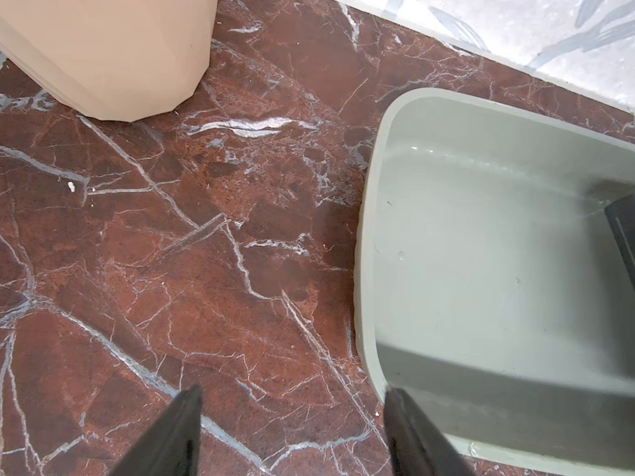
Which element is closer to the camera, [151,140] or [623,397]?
[151,140]

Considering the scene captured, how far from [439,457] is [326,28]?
0.38 m

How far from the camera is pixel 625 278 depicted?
0.35m

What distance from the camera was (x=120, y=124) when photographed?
0.26 m

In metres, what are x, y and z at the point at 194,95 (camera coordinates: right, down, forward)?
(-0.118, -0.127, 0.283)

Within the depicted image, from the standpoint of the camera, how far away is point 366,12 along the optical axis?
0.36 m

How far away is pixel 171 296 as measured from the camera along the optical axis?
9.25 inches

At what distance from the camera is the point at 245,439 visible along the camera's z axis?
22.5 cm

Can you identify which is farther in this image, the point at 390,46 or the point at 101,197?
the point at 390,46

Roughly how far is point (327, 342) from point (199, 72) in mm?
250

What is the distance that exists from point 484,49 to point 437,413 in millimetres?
413

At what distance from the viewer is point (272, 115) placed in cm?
29.9

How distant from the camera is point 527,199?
0.34 metres

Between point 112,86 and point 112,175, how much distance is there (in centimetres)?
7.1

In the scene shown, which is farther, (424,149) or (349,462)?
(424,149)

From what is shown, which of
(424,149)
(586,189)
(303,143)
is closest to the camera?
(303,143)

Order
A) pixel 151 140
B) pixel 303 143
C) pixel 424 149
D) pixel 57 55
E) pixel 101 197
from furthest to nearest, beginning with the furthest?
pixel 424 149, pixel 303 143, pixel 151 140, pixel 101 197, pixel 57 55

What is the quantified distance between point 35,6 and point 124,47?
1.74 inches

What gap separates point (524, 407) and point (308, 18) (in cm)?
41.6

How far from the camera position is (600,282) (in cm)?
34.0

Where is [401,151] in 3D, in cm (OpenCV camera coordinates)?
(8.3, -8.1, 31.8)

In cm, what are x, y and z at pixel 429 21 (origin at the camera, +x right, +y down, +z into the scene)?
(13.9, -25.8, 40.0)

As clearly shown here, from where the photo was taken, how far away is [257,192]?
275 mm
